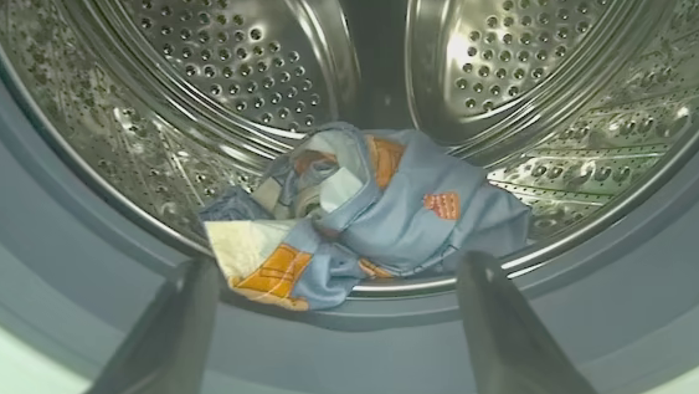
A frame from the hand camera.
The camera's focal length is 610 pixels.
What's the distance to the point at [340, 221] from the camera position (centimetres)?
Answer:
29.1 centimetres
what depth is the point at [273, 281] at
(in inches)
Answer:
10.0 inches
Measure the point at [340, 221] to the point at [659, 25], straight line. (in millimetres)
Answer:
325 millimetres
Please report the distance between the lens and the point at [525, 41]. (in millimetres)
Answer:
478 millimetres
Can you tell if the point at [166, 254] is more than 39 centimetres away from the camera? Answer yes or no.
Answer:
No
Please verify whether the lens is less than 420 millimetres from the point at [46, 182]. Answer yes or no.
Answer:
Yes
